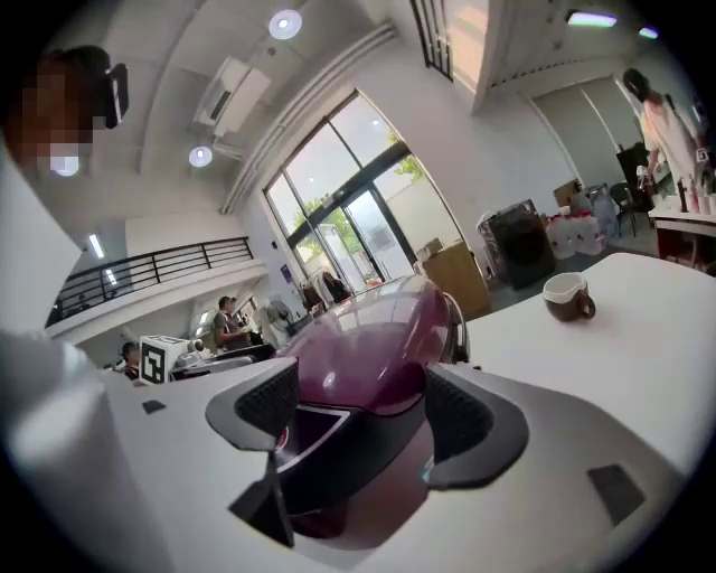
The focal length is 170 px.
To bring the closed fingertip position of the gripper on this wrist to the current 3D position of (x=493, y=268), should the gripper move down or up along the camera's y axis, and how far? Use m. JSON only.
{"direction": "up", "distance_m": 0.245}

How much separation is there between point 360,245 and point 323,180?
1702mm

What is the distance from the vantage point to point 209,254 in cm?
348.3

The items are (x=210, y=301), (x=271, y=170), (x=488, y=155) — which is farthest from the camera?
(x=210, y=301)

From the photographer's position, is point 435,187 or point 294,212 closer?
point 435,187

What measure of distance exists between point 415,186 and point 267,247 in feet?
12.810

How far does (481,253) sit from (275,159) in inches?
192.93

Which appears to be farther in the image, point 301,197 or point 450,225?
point 301,197

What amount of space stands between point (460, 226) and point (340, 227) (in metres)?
2.401

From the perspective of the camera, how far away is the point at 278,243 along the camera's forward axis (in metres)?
4.074

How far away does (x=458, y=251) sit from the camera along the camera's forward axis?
65.01 inches

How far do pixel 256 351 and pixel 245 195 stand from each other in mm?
5688

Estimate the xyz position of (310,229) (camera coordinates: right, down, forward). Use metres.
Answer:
(-1.138, -1.211, 3.867)

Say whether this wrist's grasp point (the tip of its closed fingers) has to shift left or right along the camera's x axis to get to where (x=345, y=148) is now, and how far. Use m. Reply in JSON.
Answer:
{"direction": "left", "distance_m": 0.267}

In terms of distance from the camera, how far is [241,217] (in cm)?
443.9

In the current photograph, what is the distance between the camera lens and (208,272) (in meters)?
3.180

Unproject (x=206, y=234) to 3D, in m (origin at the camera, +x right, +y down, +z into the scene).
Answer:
(-4.066, -1.241, 3.559)

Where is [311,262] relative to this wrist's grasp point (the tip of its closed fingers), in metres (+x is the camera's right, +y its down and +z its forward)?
(-1.167, -0.515, 4.055)

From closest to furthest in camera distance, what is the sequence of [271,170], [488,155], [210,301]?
[488,155]
[271,170]
[210,301]

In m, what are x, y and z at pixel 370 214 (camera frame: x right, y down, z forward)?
(0.246, -1.301, 3.184)

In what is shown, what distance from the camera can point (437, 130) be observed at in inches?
80.00

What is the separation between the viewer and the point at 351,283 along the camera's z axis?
395.6 cm

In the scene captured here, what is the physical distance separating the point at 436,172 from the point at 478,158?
2.320 feet

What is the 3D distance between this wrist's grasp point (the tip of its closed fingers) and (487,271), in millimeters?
3120

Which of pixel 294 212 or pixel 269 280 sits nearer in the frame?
pixel 294 212

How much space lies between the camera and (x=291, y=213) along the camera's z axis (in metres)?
4.042

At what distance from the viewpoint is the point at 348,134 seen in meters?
2.888
